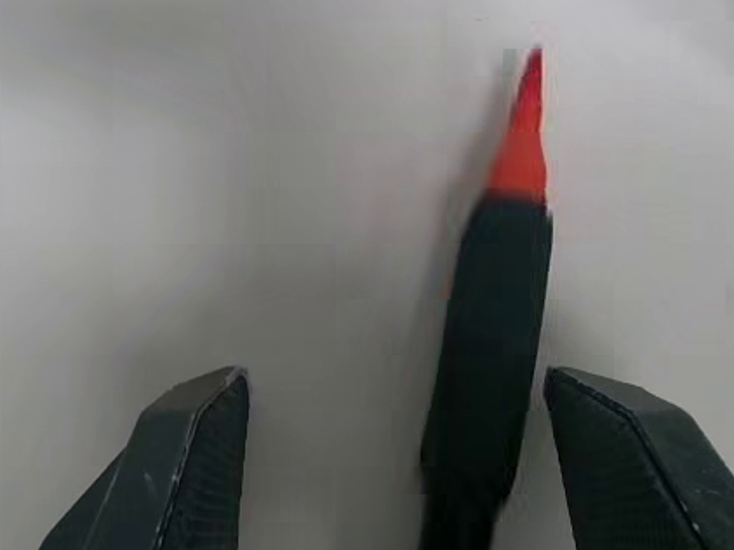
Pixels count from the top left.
**Depth of the point at column 273, row 143 from the viewer? Measure in meters.**
0.110 m

**Which is nearer to us in this shot, the point at column 301, row 213 or the point at column 583, row 448?**
The point at column 583, row 448

**I need the actual distance from the point at column 425, row 119 to the point at column 380, row 108, not the on-screen one. Measure in meters.**
0.007 m

**Report the depth value at the point at column 653, row 364. Measure in meters.**
0.101 m

**What's the distance to the point at column 437, row 105 from the camera position? Measure in meters.**
0.113 m

